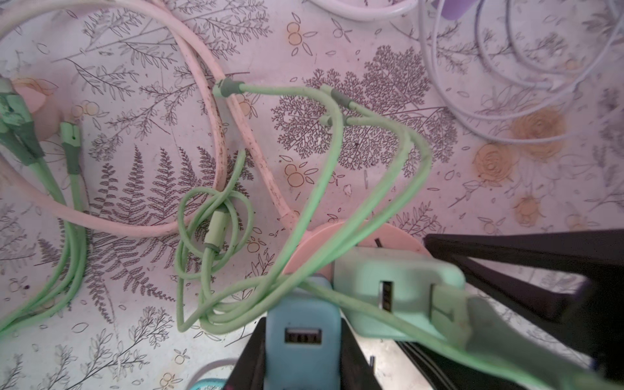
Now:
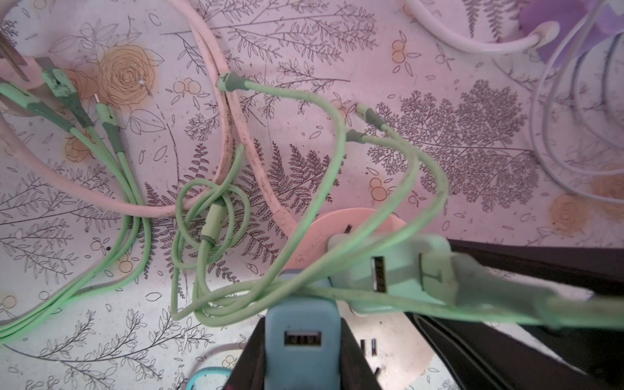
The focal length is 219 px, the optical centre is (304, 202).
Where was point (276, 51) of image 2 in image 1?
[170, 56]
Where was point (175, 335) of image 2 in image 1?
[109, 364]
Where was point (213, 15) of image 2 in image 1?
[101, 33]
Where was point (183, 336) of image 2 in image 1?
[116, 363]
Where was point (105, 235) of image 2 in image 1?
[22, 274]
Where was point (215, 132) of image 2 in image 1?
[120, 149]
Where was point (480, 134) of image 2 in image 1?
[390, 100]
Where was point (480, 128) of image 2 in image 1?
[389, 94]
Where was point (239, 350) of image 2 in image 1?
[175, 366]
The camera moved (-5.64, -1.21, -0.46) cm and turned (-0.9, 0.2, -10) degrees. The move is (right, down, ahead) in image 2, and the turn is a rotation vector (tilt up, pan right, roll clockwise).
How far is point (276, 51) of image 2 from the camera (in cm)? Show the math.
Match in image 1: (170, 56)
Lens distortion: small, but non-square pixels can throw off triangulation
Estimated depth ≈ 15.7 cm
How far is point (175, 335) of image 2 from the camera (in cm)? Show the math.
Match in image 1: (109, 364)
Lens distortion: small, but non-square pixels can throw off triangulation
Estimated depth ≈ 14.8 cm
